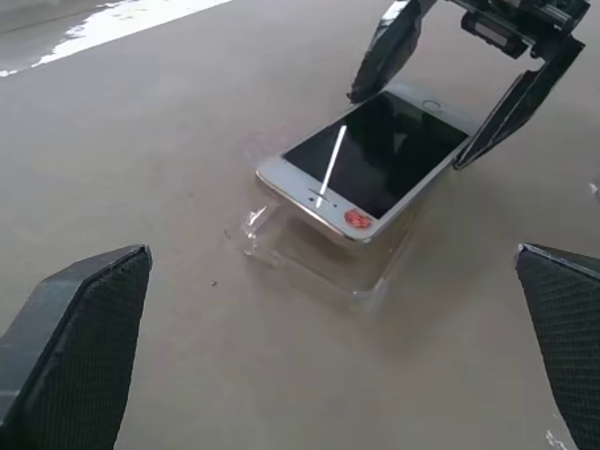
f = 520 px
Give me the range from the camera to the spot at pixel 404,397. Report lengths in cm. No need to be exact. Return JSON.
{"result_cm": 17}

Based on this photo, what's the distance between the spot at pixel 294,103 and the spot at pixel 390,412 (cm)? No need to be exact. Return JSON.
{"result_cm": 17}

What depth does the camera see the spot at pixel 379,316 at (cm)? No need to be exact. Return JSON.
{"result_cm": 19}

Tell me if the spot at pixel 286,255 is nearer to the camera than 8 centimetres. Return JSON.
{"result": false}

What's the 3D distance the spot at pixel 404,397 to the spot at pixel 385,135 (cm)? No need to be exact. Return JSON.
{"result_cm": 13}

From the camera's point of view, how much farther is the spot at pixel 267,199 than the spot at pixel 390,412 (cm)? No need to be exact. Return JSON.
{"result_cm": 6}

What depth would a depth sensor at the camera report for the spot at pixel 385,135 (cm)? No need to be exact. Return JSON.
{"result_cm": 25}

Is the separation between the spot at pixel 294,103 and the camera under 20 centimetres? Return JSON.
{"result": false}

